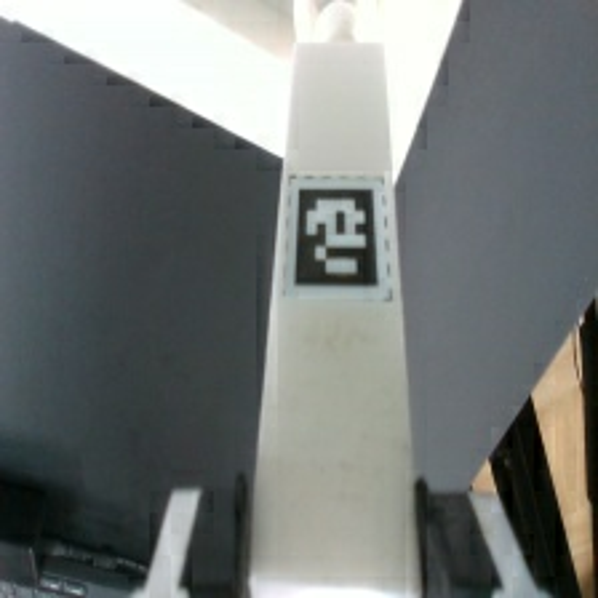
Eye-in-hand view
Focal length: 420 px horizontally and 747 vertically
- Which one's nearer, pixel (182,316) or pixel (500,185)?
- pixel (500,185)
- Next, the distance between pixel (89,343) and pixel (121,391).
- approx. 3.4 cm
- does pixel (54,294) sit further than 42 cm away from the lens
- no
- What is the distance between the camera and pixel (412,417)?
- approx. 33.3 cm
